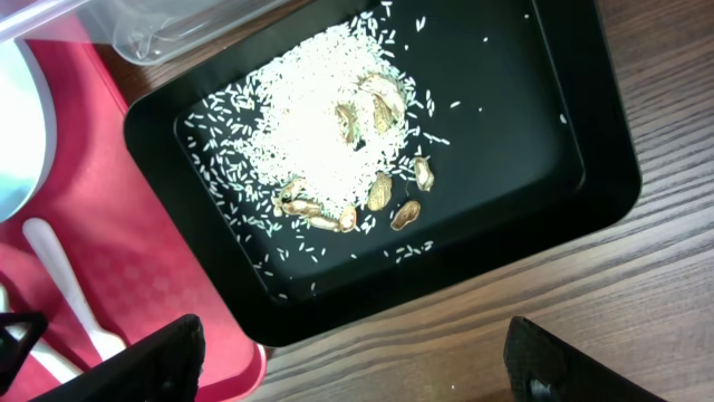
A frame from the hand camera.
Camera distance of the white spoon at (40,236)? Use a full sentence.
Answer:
The distance from the camera to the white spoon at (40,236) is 0.276 meters.
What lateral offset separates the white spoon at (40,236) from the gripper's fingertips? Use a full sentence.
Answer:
The off-center distance of the white spoon at (40,236) from the gripper centerline is 0.242 meters to the left.
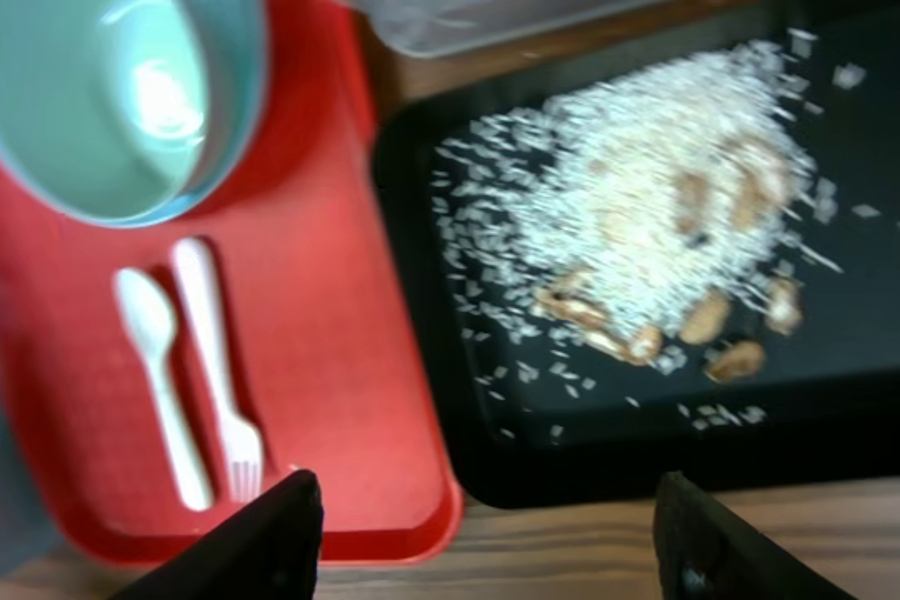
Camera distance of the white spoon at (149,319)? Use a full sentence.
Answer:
The distance from the camera to the white spoon at (149,319) is 0.306 meters.
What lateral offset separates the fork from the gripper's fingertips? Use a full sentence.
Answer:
The off-center distance of the fork from the gripper centerline is 0.159 meters to the left.
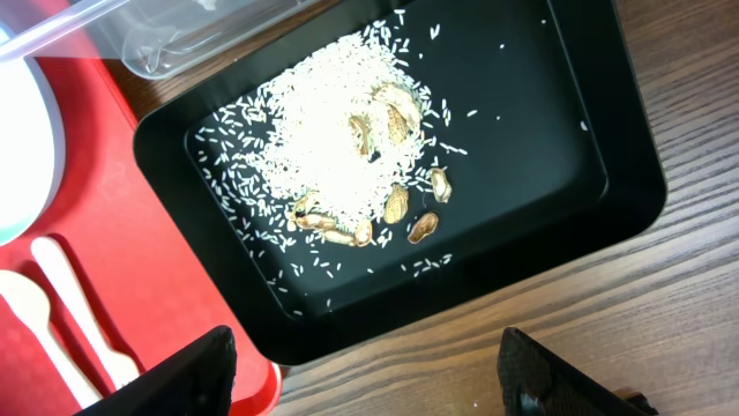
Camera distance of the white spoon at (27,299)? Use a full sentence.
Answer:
The distance from the camera to the white spoon at (27,299) is 0.290 meters.
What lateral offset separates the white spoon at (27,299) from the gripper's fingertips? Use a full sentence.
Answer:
The off-center distance of the white spoon at (27,299) from the gripper centerline is 0.266 meters to the left.
